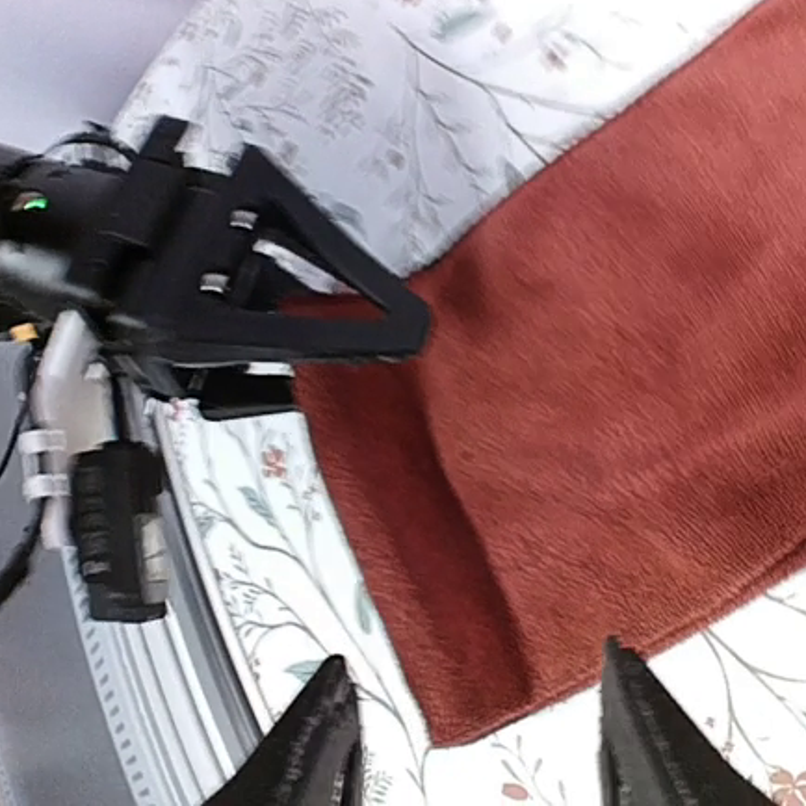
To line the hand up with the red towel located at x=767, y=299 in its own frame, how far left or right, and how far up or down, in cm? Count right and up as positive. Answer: (+7.9, +3.4)
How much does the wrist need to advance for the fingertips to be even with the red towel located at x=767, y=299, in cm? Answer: 8.6
